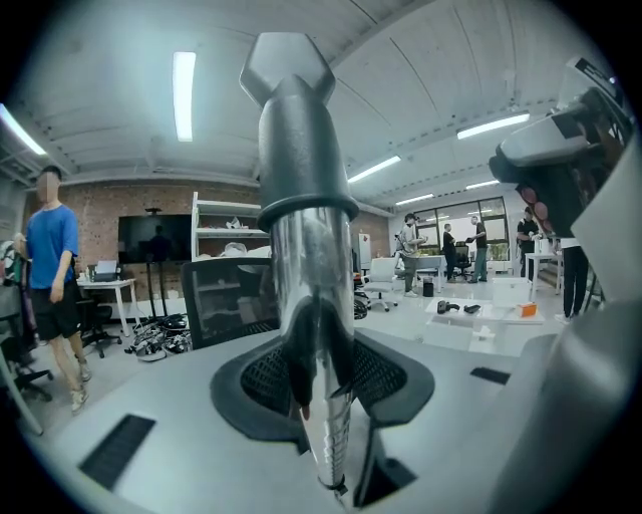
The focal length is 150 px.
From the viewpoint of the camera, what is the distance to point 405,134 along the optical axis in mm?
2092

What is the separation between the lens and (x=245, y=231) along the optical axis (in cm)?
244.8

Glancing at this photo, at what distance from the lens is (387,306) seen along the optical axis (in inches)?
97.56

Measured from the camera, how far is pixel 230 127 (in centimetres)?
174.2

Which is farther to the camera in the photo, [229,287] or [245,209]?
[245,209]

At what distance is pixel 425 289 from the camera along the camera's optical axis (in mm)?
3164

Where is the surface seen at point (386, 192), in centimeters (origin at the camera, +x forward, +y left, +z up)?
(490.4, -233.5, 223.2)

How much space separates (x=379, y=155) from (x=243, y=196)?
10.041ft

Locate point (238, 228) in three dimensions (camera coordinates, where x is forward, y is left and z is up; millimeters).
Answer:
(2458, 1430, 475)

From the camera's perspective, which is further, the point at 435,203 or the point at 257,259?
the point at 435,203

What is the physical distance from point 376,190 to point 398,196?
91.6 centimetres

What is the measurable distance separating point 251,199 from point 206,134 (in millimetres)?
1577

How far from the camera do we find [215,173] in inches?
99.08

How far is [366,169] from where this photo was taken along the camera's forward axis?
2.79 metres

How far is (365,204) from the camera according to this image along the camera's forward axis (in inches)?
210.09

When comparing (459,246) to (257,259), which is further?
(459,246)

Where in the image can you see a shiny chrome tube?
[313,330]

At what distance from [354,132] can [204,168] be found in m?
3.10
